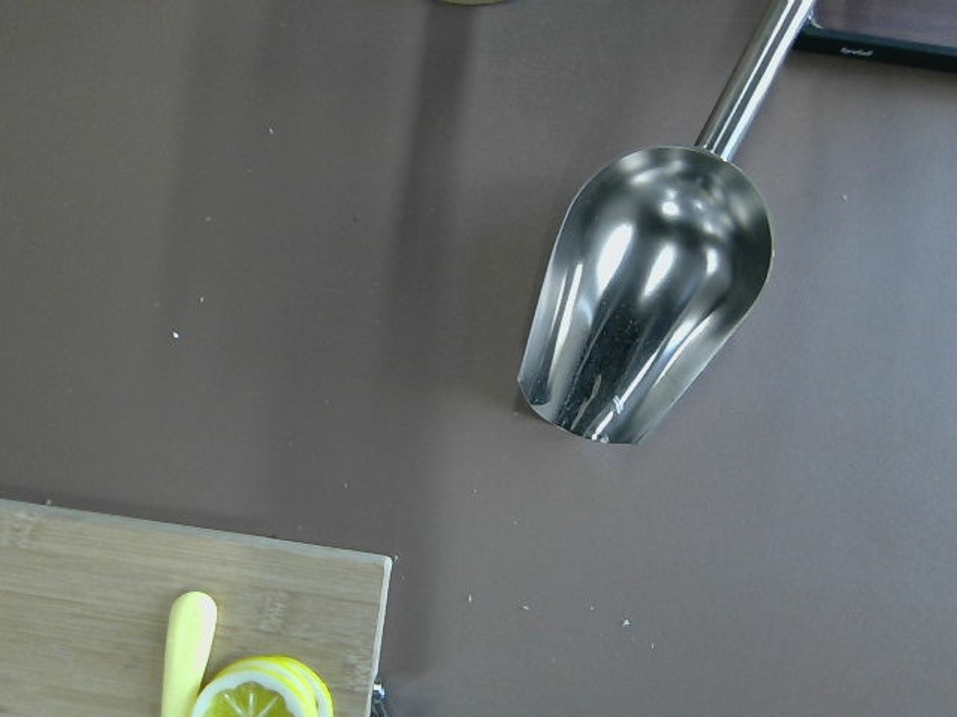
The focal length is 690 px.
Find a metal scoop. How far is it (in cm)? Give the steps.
Location: (660, 265)
Edges: (600, 170), (771, 256)
Size in the image = sqrt((771 - 600)^2 + (256 - 170)^2) = 191 px
Actual size: about 8.7 cm
Depth = focal length * actual size / size in the image = 690 * 8.7 / 191 = 31.4 cm
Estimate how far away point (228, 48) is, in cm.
36.7
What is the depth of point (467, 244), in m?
0.36
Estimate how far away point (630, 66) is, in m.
0.36
